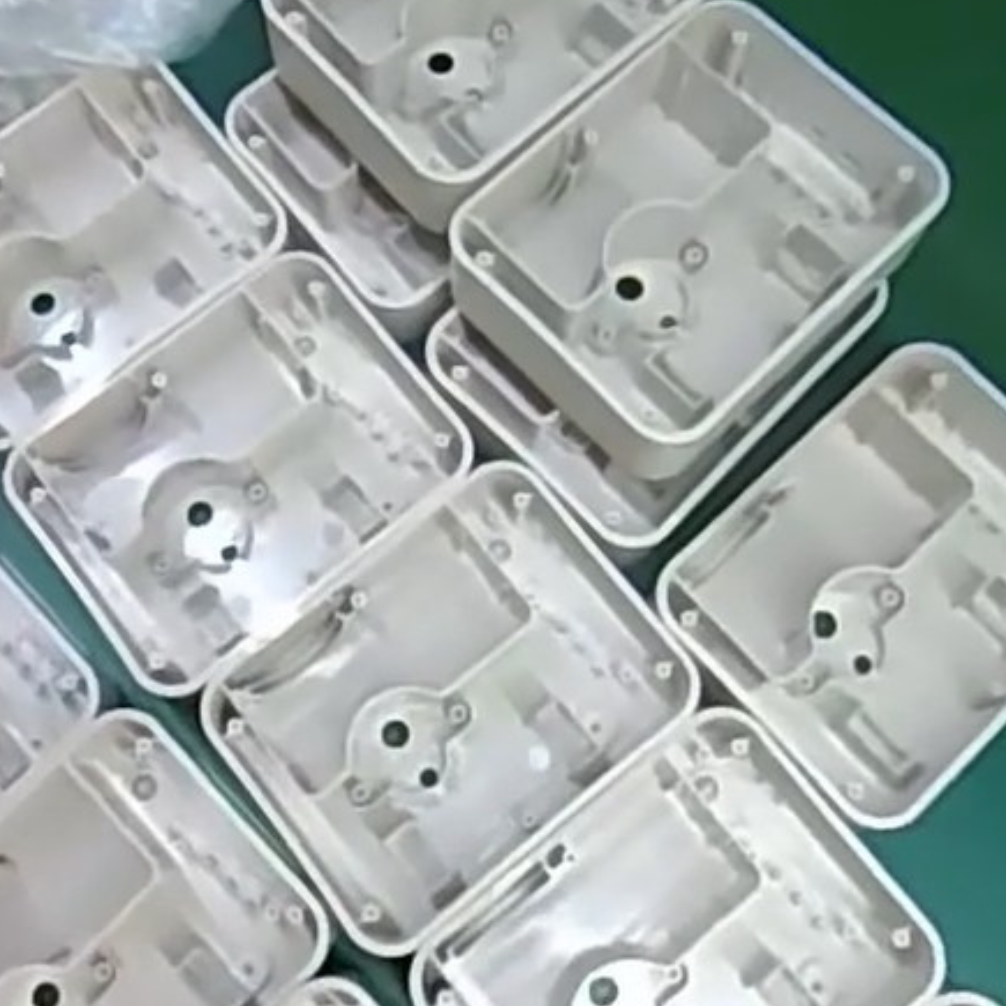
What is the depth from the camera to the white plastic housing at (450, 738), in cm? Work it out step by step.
Edges: (284, 842), (612, 564)
True size across the line of sight ~ 13.4 cm
Size in the image = sqrt((612 - 284)**2 + (842 - 564)**2) = 430 px
Focal length ~ 1490 px
Depth = focal length * true size / size in the image = 1490 * 13.4 / 430 = 46.4 cm
